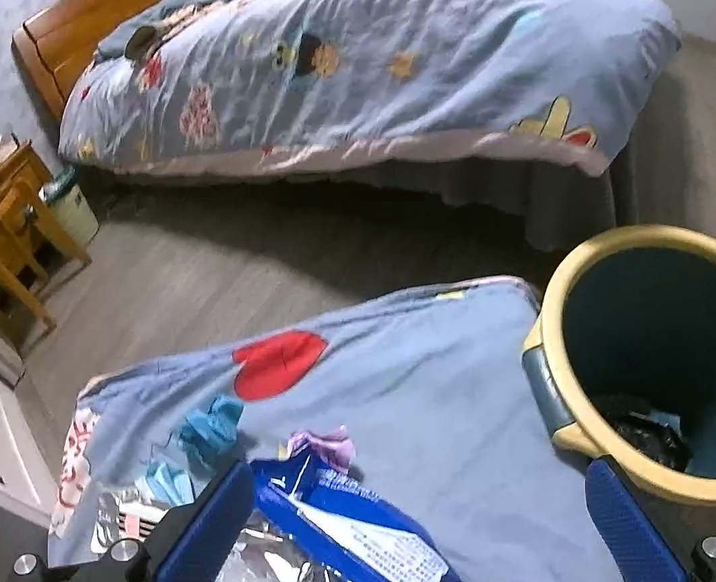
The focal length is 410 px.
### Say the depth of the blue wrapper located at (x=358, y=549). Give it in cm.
18.3 centimeters

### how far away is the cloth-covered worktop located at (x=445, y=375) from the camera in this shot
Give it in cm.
30.3 centimeters

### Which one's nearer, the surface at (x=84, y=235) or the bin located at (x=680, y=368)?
The bin located at (x=680, y=368)

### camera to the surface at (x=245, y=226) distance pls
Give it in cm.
99.6 centimeters

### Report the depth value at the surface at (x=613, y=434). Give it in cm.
20.7 centimeters

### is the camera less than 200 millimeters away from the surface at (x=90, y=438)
No

